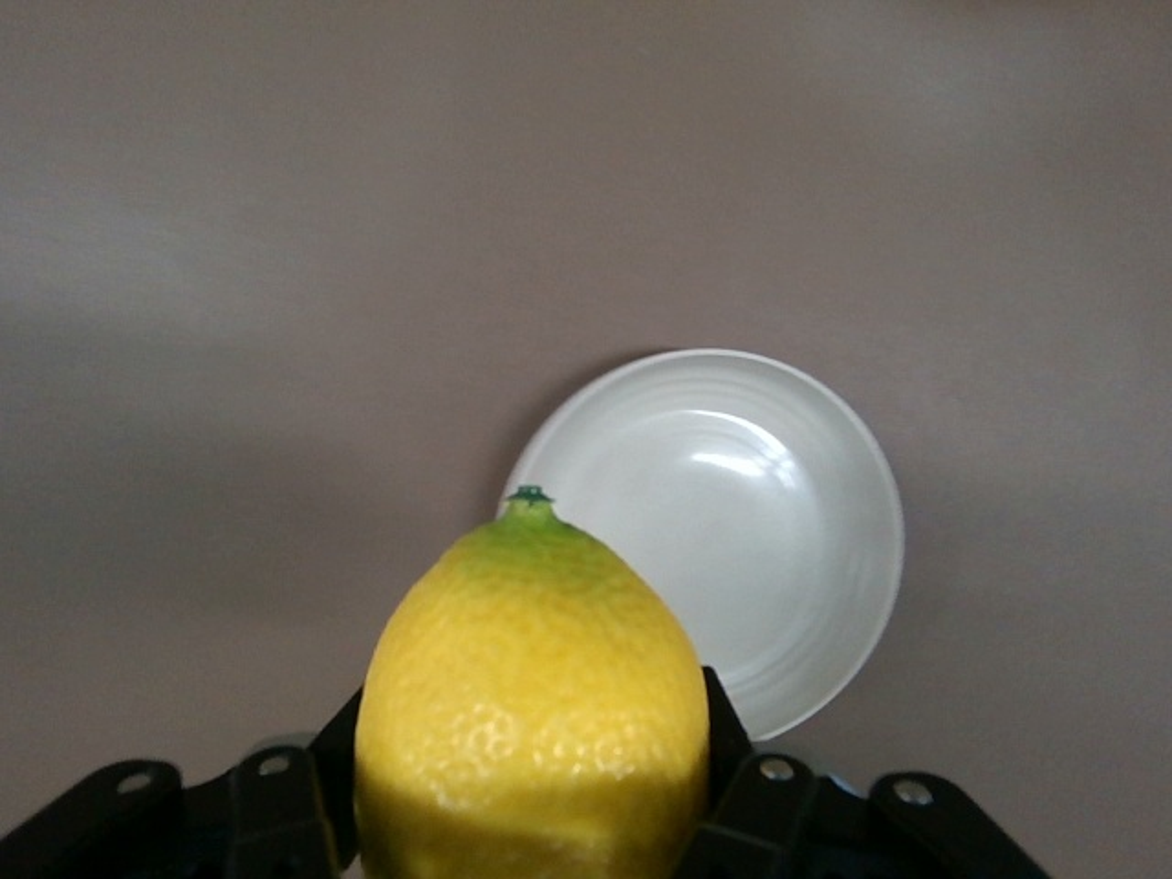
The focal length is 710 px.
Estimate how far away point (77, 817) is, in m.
0.097
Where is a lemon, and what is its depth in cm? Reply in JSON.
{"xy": [531, 737], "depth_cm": 9.9}
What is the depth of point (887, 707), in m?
0.381
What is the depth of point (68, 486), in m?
0.324
